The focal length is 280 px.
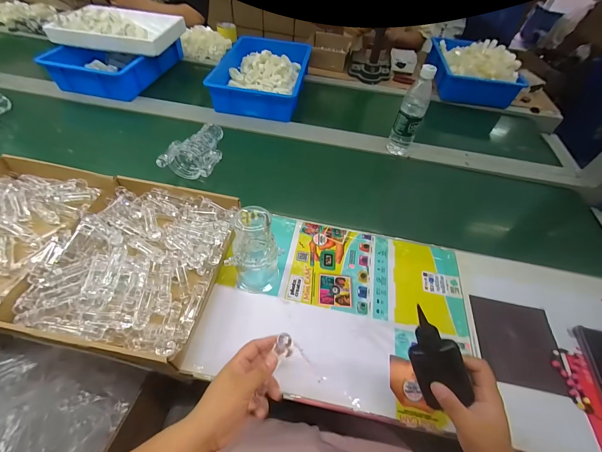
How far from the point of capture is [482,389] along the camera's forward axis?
1.070 ft

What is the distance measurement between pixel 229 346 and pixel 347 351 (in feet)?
0.64

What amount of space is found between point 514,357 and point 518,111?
0.96m

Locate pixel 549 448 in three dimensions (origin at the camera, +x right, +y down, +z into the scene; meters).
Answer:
(0.383, 0.343, 0.424)

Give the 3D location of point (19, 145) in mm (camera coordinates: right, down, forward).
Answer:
(-807, -232, 788)

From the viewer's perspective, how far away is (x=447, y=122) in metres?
1.25

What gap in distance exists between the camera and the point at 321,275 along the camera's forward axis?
1.761ft

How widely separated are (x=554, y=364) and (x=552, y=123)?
0.97 meters

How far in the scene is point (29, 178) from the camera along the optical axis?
1.914ft

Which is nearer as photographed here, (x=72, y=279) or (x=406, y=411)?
(x=406, y=411)

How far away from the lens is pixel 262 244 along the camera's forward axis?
419 mm

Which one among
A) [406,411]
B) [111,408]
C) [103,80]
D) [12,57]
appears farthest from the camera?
[12,57]

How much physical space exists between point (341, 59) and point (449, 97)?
0.45 meters

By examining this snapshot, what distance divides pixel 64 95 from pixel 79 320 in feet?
2.56

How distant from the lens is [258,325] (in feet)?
1.58

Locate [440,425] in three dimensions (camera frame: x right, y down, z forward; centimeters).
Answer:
(20.2, 29.0, 40.0)

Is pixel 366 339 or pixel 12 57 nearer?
pixel 366 339

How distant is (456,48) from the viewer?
3.683 feet

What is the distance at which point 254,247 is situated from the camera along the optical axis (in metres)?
0.42

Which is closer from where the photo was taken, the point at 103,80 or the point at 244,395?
the point at 244,395

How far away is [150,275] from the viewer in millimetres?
466

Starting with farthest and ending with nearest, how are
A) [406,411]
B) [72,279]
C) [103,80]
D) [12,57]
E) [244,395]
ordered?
[12,57] → [103,80] → [72,279] → [406,411] → [244,395]

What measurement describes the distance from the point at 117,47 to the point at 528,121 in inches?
58.68
